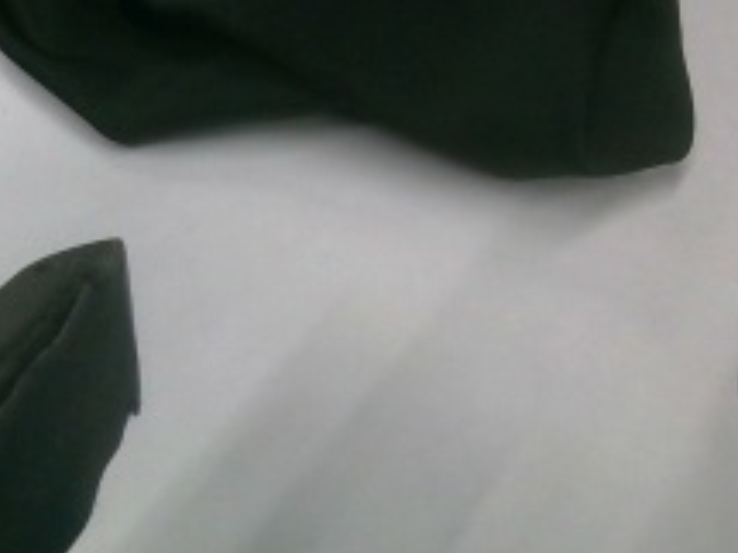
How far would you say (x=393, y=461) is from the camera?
137 mm

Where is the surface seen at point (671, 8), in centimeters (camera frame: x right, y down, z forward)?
(7.3, -6.5, 17.6)

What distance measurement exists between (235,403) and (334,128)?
6.7cm

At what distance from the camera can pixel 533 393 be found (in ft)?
0.474

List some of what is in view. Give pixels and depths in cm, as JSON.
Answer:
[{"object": "folded hem", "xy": [595, 91], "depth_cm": 15.7}]

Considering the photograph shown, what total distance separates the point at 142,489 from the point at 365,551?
0.133 feet

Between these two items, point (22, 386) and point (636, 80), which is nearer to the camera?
point (22, 386)

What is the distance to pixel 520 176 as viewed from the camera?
16.4cm

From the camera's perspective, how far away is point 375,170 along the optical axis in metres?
0.166

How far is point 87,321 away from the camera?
81 mm

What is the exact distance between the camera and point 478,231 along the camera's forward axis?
6.31 inches

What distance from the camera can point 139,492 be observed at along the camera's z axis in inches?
5.23

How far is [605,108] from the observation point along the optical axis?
0.158m

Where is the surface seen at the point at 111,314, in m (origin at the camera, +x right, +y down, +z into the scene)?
(-0.030, 0.004, 0.087)

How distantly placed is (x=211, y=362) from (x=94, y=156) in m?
0.057

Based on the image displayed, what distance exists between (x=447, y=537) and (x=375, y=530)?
0.041ft

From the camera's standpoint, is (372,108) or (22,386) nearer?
(22,386)

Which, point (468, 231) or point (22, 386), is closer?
point (22, 386)
